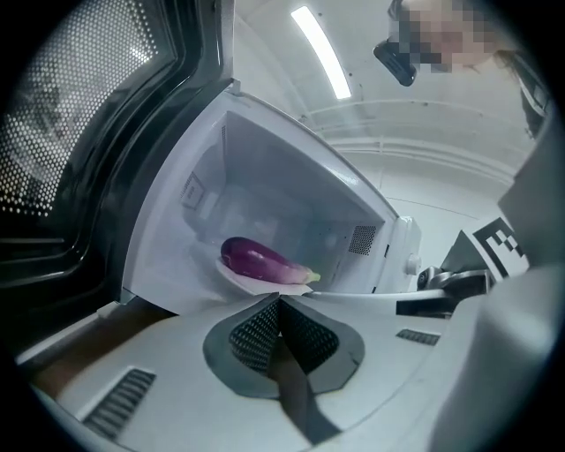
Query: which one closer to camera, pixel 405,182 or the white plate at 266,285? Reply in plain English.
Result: The white plate at 266,285 is nearer the lens.
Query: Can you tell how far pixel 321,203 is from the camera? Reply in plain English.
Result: About 25.6 cm.
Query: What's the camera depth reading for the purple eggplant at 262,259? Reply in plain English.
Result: Looks like 15.2 cm.
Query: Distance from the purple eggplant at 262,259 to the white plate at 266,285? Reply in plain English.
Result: I get 3.2 cm.
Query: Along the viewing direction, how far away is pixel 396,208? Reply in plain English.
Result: Pixel 396,208 sits about 163.9 cm away.
